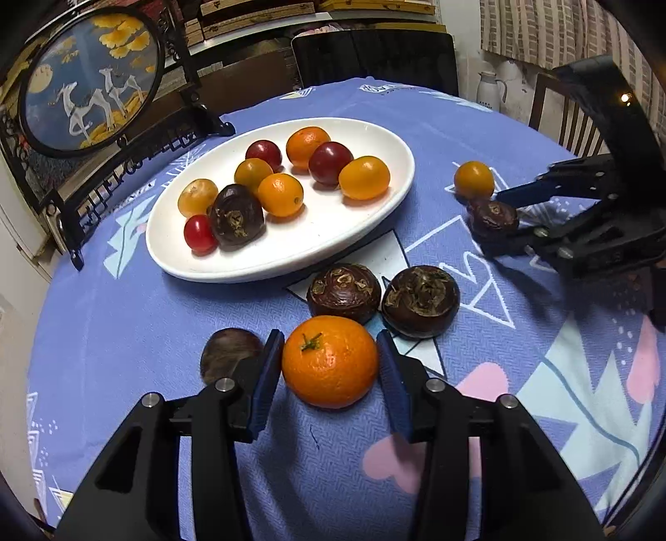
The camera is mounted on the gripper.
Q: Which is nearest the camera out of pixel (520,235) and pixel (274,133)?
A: Pixel (520,235).
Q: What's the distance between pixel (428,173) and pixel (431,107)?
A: 22.5 centimetres.
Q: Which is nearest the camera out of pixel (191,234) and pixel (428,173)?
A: Pixel (191,234).
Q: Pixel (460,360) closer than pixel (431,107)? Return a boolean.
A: True
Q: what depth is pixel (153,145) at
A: 35.7 centimetres.
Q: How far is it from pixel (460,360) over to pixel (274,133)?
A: 31.9 centimetres.
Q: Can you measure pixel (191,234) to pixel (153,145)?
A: 36.1 centimetres.
